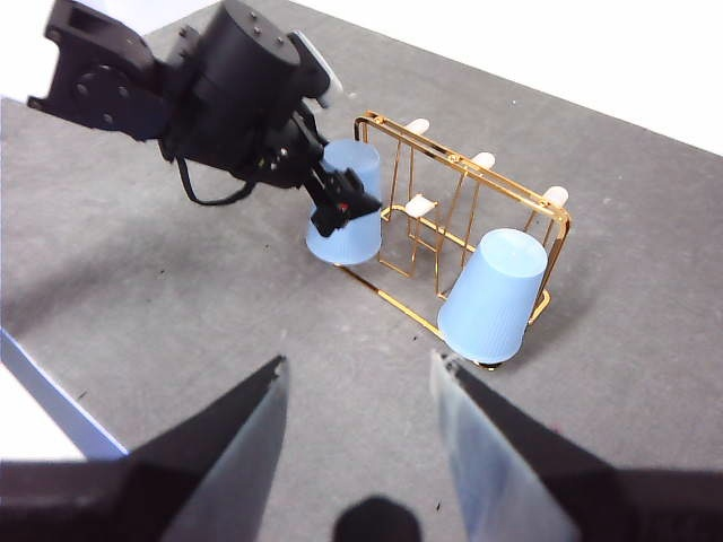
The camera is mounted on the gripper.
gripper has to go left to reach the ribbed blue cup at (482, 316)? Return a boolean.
false
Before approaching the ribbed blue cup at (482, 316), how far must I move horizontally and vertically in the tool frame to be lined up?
Move 9.7 centimetres to the right and 12.4 centimetres down.
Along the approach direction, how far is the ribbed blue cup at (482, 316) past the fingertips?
About 27.7 centimetres, forward only.
